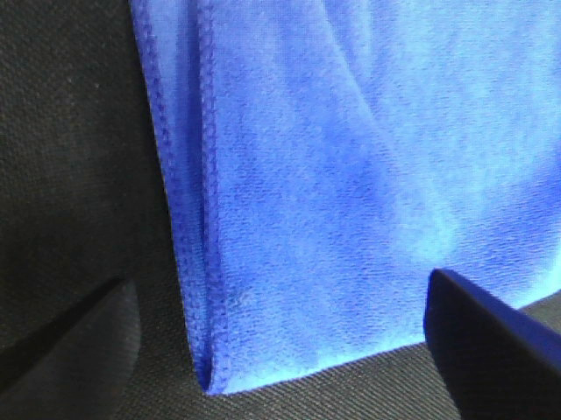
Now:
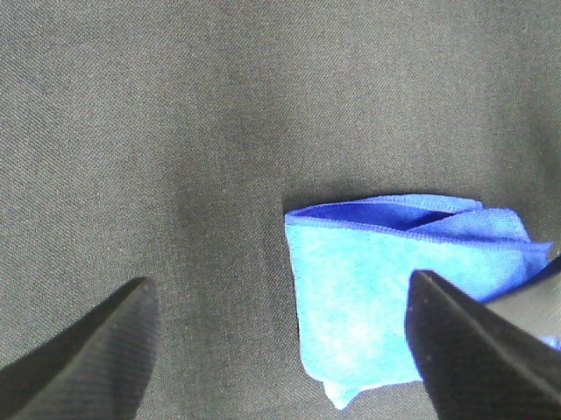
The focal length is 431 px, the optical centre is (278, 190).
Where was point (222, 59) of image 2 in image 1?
out of view
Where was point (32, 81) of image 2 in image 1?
out of view
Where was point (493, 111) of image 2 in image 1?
out of view
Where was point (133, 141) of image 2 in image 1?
out of view
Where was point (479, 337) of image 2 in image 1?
on the gripper
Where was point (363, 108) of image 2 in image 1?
out of view
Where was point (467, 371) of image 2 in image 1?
on the gripper
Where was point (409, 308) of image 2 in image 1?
on the gripper
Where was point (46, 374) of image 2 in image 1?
on the gripper
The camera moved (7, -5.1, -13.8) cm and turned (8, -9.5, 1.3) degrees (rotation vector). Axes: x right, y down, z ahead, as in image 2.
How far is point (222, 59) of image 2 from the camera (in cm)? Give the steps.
In image 1: out of view, so can't triangulate
Depth by eye ≈ 29.0 cm
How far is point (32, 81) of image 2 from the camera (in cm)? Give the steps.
In image 1: out of view, so can't triangulate
Depth by eye ≈ 27.1 cm
